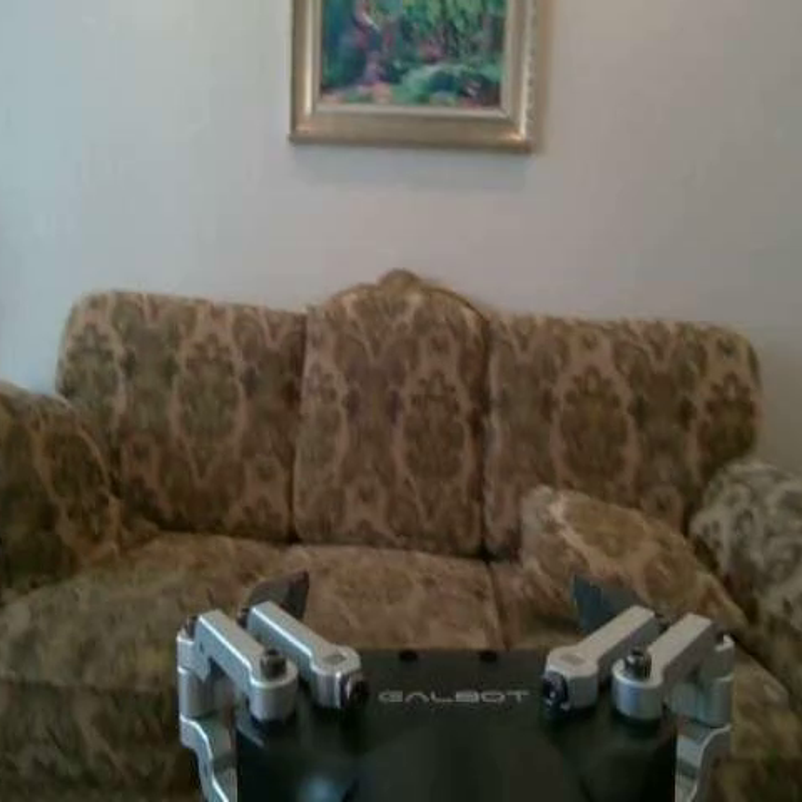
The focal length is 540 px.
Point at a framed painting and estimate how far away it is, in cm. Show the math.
Position in the image: (426, 74)
Edges: (293, 72), (534, 76)
Size in pixels = sqrt((534 - 293)^2 + (76 - 72)^2) = 241 px
Actual size ≈ 79.4 cm
Distance = focal length * actual size / size in pixels = 540 * 79.4 / 241 = 177.9 cm
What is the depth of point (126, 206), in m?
1.903
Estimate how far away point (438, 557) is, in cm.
146.4
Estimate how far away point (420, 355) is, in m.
1.568
